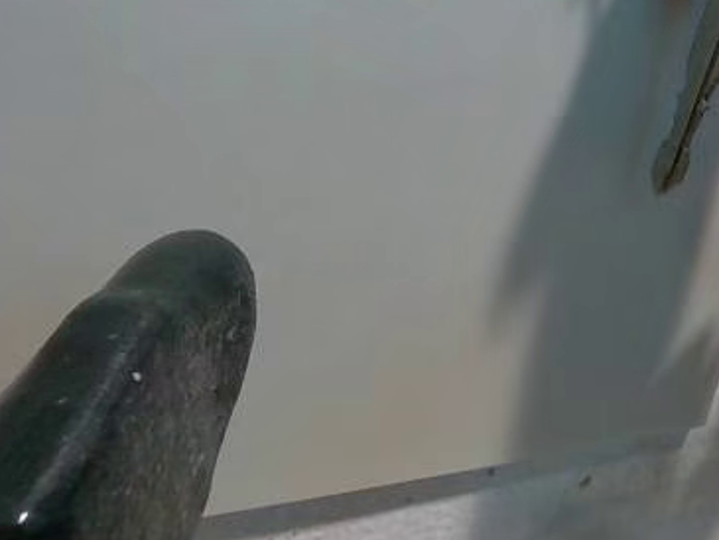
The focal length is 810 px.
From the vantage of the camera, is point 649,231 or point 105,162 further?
point 649,231

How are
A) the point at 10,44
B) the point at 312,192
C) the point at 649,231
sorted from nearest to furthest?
the point at 10,44 → the point at 312,192 → the point at 649,231

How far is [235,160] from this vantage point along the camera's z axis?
0.461 ft

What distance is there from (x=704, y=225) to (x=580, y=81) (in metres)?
0.06

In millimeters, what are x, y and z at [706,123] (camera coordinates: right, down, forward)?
(79, -34, 174)

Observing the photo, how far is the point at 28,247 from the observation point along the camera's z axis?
13.5 cm

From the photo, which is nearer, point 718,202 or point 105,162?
point 105,162

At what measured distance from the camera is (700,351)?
0.694ft

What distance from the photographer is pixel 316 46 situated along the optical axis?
0.449 feet

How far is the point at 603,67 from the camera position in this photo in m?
0.16

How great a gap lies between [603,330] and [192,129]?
111 mm

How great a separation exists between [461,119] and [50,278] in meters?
0.08

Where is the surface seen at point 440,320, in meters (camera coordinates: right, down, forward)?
(0.018, 0.011, 0.172)

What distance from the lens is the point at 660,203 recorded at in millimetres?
180

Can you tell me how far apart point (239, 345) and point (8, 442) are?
0.04 metres

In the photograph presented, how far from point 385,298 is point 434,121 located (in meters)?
0.04

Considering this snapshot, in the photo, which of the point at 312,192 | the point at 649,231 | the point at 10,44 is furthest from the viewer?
the point at 649,231

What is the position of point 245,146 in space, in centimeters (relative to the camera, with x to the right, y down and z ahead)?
(-1.9, -2.2, 14.0)

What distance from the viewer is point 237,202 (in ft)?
0.47

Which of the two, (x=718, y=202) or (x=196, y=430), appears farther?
(x=718, y=202)

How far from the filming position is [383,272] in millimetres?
162

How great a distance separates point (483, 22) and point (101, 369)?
0.341ft

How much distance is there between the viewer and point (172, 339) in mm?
76
